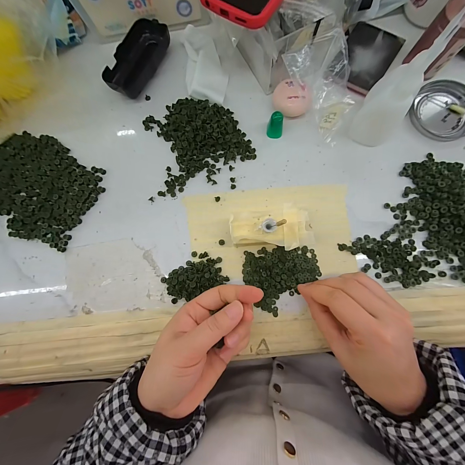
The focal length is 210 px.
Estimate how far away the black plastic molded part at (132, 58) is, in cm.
29.4
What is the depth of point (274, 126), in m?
0.259
